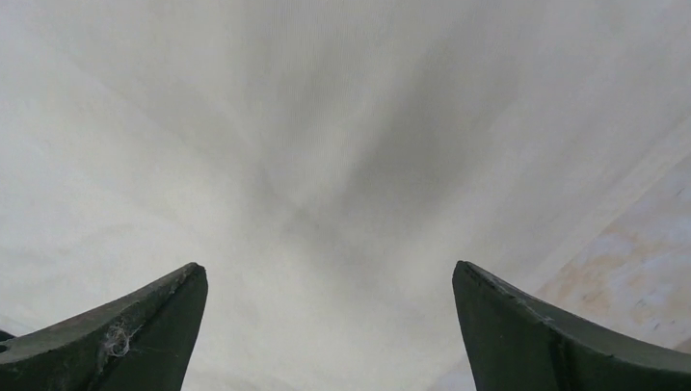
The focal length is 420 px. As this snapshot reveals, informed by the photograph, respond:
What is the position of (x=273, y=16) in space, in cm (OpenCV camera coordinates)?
(-2.7, -6.7, 15.7)

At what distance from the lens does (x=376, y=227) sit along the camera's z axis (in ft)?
0.640

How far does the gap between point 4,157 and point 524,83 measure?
226 millimetres

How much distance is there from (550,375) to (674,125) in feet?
0.474

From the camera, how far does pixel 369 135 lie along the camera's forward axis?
0.176 m

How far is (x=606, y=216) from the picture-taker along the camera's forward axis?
19.1 cm

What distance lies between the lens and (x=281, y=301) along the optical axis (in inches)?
8.49

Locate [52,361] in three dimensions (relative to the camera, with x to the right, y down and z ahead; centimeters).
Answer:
(-4.8, 2.7, 6.6)

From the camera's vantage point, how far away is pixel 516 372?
9.7 cm

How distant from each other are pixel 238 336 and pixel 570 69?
8.02 inches

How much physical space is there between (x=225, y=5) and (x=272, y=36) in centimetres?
2.0

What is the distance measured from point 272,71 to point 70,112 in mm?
89

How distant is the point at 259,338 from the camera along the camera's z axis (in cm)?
22.7

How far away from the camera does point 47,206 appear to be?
194 mm

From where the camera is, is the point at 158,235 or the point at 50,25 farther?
the point at 158,235

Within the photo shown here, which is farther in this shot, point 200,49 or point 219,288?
point 219,288

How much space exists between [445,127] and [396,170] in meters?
0.027

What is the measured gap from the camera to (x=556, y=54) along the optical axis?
0.161m

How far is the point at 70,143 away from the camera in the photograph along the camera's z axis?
7.09 inches

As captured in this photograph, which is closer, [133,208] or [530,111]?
[530,111]

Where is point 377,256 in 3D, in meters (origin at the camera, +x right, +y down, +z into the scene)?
(0.015, 0.030, 0.202)
